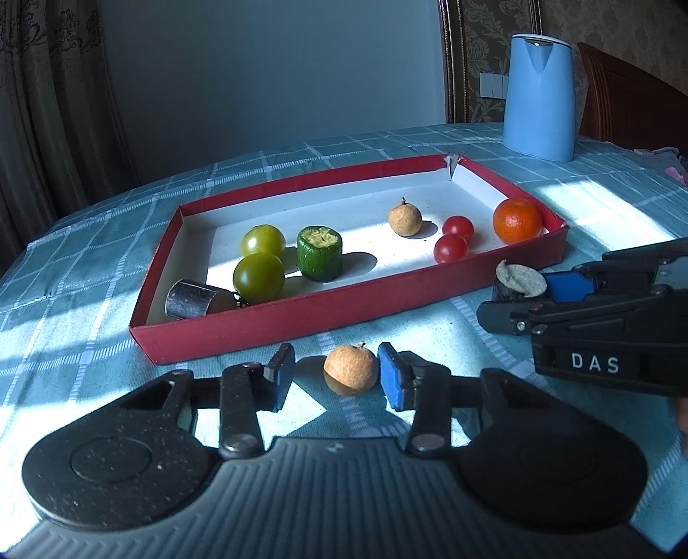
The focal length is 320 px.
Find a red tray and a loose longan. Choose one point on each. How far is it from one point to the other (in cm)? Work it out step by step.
Red tray: at (301, 314), depth ≈ 17.3 cm
Loose longan: at (351, 370), depth ≈ 14.0 cm
Offset in the image plane ≈ 3.3 cm
Depth offset = 17.3 − 14.0 = 3.3 cm
Total distance = √(offset in the image plane² + depth offset²) = √(3.3² + 3.3²) = 4.7 cm
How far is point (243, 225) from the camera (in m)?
0.314
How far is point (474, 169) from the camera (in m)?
0.320
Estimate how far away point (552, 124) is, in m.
0.417
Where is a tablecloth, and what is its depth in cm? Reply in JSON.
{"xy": [86, 301], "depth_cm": 23.7}
